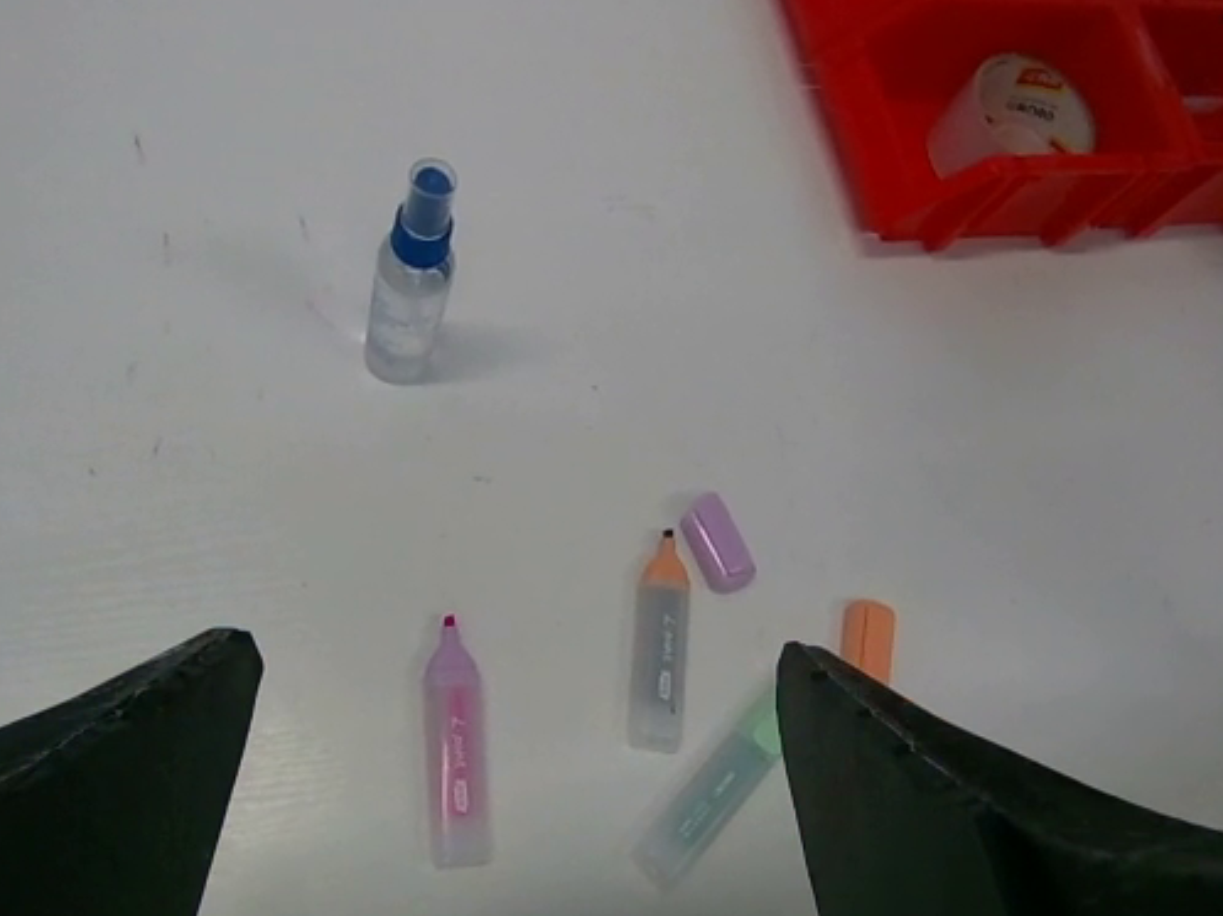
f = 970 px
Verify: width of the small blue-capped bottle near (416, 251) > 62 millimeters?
no
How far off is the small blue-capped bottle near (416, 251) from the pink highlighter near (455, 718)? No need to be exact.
I'd say 188 millimeters.
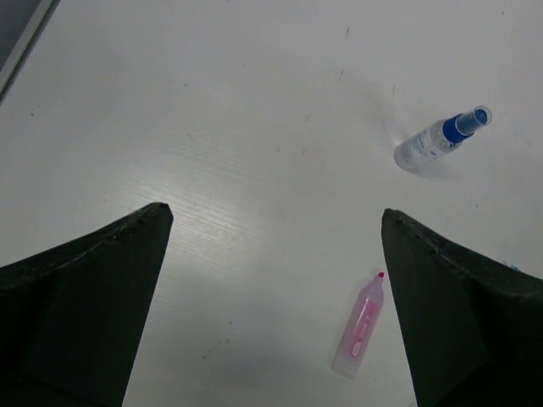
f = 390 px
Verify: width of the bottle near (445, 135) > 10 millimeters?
yes
